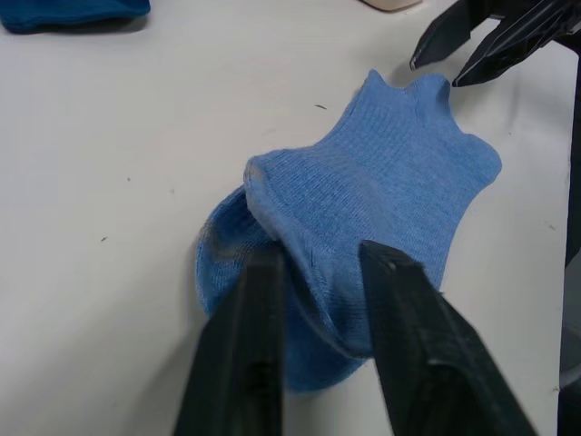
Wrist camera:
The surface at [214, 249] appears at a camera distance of 12 cm.
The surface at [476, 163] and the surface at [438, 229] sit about 7 cm from each other.
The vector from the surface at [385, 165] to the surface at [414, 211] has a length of 3 cm.
